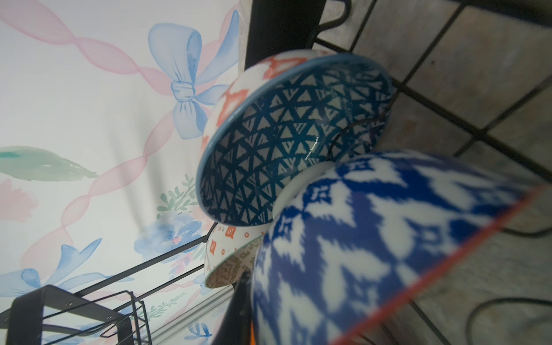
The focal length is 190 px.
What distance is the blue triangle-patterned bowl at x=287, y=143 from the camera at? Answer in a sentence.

The picture puts the blue triangle-patterned bowl at x=287, y=143 at a depth of 13.6 cm.

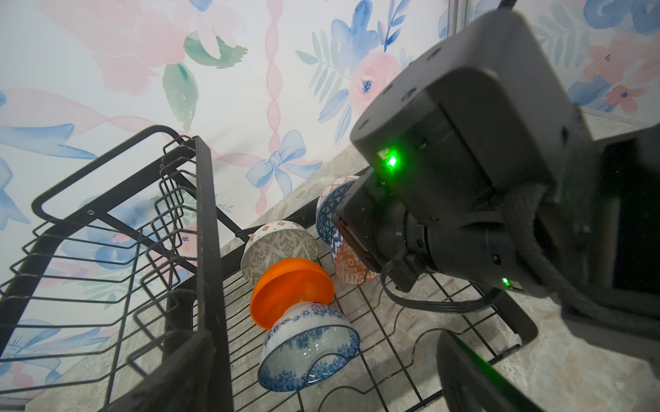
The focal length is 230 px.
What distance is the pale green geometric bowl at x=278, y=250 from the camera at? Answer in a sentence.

The picture puts the pale green geometric bowl at x=278, y=250 at a depth of 31.3 cm.

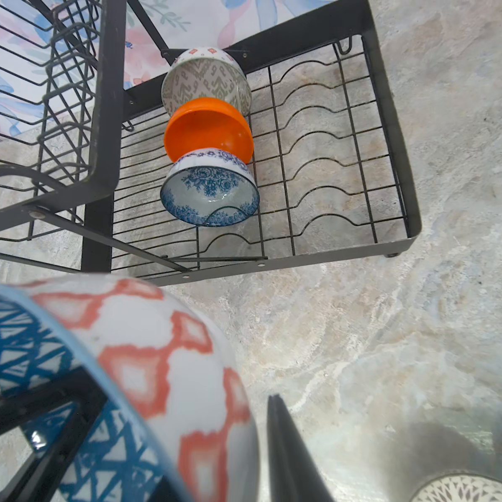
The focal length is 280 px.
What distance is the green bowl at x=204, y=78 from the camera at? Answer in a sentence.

The picture puts the green bowl at x=204, y=78 at a depth of 33.0 cm.

